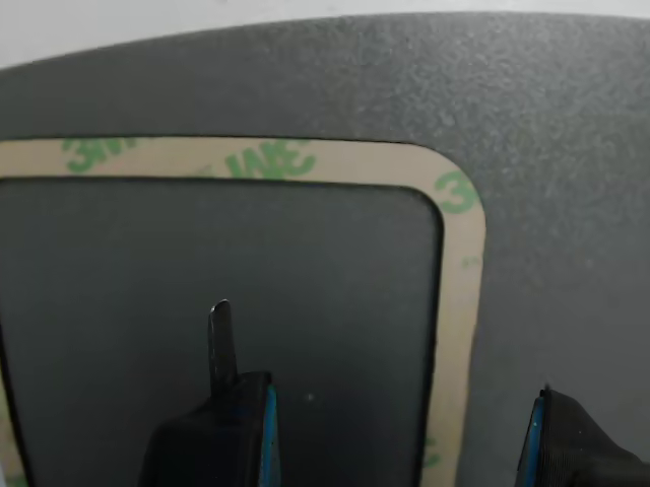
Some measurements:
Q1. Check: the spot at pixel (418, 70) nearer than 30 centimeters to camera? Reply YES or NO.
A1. YES

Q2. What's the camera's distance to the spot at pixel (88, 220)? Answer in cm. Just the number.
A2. 19

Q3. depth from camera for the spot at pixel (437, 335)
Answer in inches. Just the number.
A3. 8

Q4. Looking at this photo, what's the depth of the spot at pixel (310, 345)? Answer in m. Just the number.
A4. 0.20

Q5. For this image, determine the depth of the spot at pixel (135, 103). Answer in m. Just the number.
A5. 0.18

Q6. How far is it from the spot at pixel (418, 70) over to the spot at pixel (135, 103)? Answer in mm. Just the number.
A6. 77

